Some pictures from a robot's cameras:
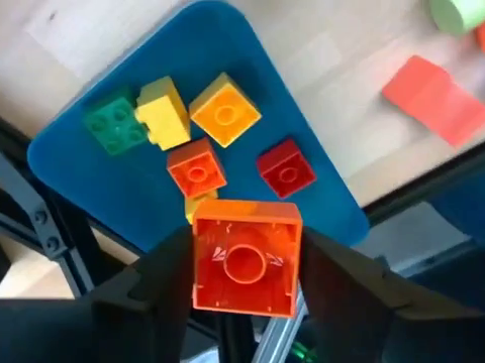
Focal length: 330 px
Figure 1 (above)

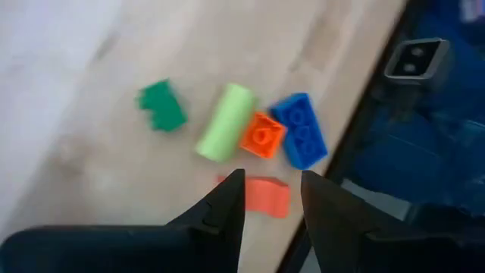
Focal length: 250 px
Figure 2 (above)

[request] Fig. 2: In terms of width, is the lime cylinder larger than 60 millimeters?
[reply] No
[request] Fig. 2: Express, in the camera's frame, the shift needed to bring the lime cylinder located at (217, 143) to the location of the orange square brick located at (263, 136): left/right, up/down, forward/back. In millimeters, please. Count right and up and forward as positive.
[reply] 36, 6, 19
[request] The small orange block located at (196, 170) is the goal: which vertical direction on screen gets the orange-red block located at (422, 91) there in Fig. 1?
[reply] down
